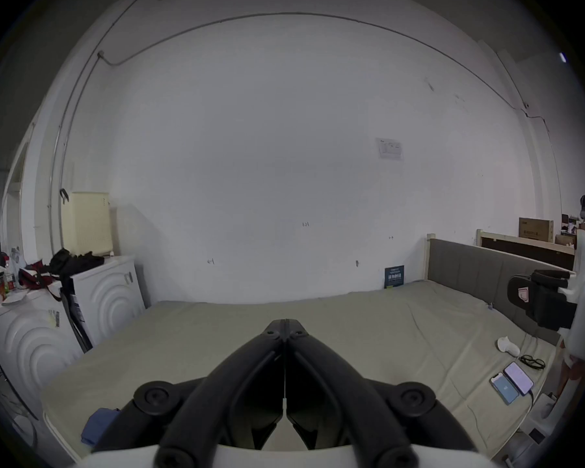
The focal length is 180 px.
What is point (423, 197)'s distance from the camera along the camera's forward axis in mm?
1179

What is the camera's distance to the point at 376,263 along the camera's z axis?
1194 mm

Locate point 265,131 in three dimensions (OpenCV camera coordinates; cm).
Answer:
(-17.1, -67.2, 108.8)

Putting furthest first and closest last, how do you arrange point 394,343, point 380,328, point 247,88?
1. point 247,88
2. point 380,328
3. point 394,343

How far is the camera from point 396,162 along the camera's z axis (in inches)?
45.26

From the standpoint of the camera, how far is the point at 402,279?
122.0 cm

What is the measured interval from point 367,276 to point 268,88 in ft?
4.950

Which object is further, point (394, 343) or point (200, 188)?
point (200, 188)

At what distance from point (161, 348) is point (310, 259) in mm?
963

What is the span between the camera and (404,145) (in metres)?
1.142

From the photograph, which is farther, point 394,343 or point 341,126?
point 341,126

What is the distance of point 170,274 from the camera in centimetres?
112.5

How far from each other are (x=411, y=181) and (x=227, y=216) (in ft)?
4.349

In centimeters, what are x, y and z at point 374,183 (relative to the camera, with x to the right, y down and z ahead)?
(55.2, -34.3, 115.2)

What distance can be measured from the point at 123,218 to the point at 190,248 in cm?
70.7

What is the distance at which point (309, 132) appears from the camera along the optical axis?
1104 millimetres

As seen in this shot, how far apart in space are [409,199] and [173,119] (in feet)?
6.087

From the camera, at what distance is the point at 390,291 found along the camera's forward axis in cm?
106.3

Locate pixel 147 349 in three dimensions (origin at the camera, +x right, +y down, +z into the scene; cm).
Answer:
(-62.0, 49.3, 52.4)

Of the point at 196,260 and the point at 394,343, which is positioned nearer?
the point at 394,343

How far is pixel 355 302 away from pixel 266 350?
1.056 m

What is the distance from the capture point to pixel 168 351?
0.549 metres

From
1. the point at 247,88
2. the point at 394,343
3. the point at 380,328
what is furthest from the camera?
the point at 247,88
